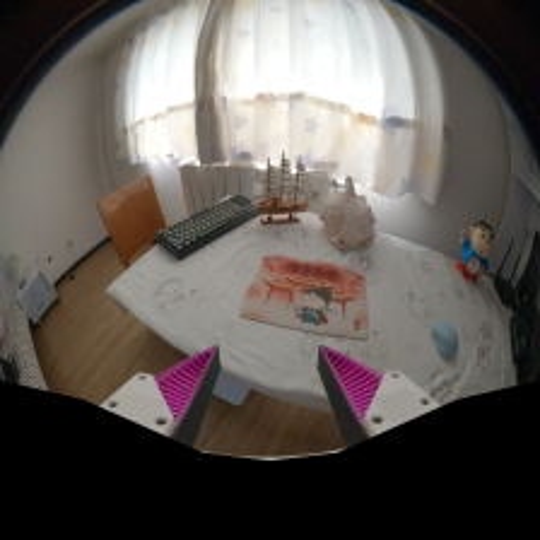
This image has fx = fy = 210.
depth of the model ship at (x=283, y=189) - 59.9 centimetres
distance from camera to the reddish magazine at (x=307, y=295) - 44.7 centimetres
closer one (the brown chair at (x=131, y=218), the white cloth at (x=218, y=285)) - the white cloth
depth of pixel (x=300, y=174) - 58.0 centimetres
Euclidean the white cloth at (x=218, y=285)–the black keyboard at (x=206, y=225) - 21.9 centimetres
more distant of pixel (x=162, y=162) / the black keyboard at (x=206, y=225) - pixel (x=162, y=162)
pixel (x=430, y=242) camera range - 77.4 centimetres
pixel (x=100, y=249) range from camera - 184.8 centimetres
